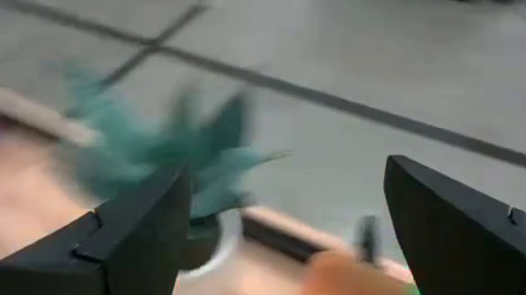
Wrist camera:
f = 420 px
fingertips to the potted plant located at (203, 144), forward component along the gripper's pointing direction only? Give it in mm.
193 millimeters
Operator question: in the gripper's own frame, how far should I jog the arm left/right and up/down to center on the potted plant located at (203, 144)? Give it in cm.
5 centimeters to the left, 8 centimeters down
